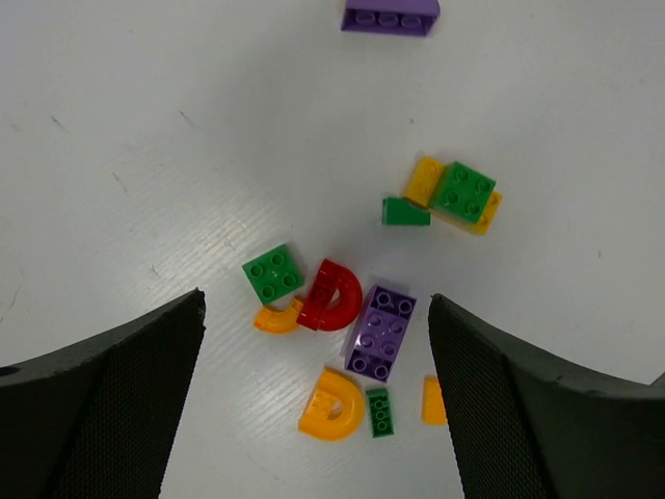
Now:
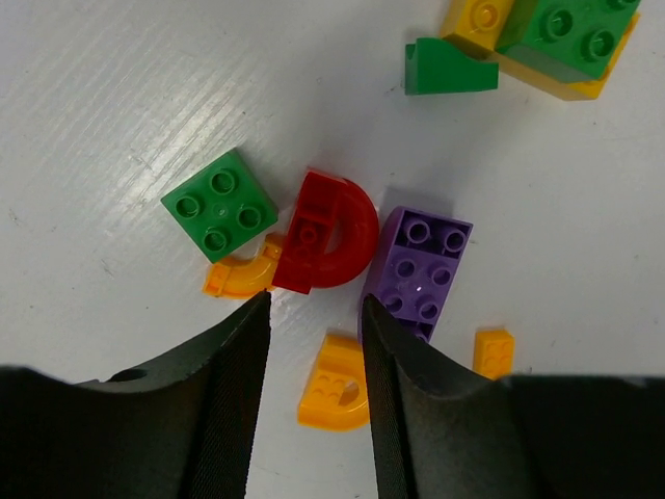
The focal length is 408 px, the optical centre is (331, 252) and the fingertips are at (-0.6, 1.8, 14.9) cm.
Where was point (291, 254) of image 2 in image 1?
[309, 306]
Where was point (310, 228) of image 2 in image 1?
[322, 291]
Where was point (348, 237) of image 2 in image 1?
[343, 300]
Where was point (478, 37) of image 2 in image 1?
[419, 199]
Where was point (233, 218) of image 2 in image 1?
[280, 280]
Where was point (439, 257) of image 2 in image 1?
[396, 317]
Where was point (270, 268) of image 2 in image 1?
[294, 315]
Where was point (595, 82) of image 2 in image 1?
[480, 226]
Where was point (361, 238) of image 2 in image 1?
[351, 301]
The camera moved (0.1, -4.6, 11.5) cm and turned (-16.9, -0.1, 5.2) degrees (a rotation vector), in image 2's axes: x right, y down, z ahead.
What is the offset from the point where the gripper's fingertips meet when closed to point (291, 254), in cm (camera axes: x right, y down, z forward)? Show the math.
Same point in image 1: (309, 306)
Lens distortion: small
Corrected for the turn = (309, 306) rotated by (16.9, 0.1, -5.2) degrees = (309, 187)
Parallax in y = 187 - 254 = -67 px
Pixels from centre = 187 - 252 = -65 px
Depth = (focal length × move down - pixels from centre × move ahead) / parallax = (408 × (-4.6) - (-65) × 11.5) / (-67) = (-1876.8 - (-747.5)) / (-67) = -1129.3 / (-67) = 16.9 cm
Right of the camera = (x - centre x) × depth / focal length = (291 - 331) × 16.9 / 408 = -1.7 cm
Down from the camera = (y - centre y) × depth / focal length = (254 - 252) × 16.9 / 408 = 0.1 cm
Offset = (right, down, depth) - fingertips = (-1.7, 0.1, 16.9) - (-0.6, 1.8, 14.9) = (-1.1, -1.7, 2.0) cm
Would closing now pinch that exact spot? no
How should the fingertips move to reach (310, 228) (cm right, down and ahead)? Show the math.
Same point in image 1: (322, 291)
Lens distortion: small
Corrected for the turn = (322, 291) rotated by (16.9, 0.1, -5.2) degrees = (321, 170)
Parallax in y = 170 - 228 = -58 px
Pixels from centre = 170 - 252 = -82 px
Depth = (focal length × move down - pixels from centre × move ahead) / parallax = (408 × (-4.6) - (-82) × 11.5) / (-58) = (-1876.8 - (-943)) / (-58) = -933.8 / (-58) = 16.1 cm
Right of the camera = (x - centre x) × depth / focal length = (310 - 331) × 16.1 / 408 = -0.8 cm
Down from the camera = (y - centre y) × depth / focal length = (228 - 252) × 16.1 / 408 = -0.9 cm
Offset = (right, down, depth) - fingertips = (-0.8, -0.9, 16.1) - (-0.6, 1.8, 14.9) = (-0.2, -2.7, 1.2) cm
Would closing now pinch that exact spot? no
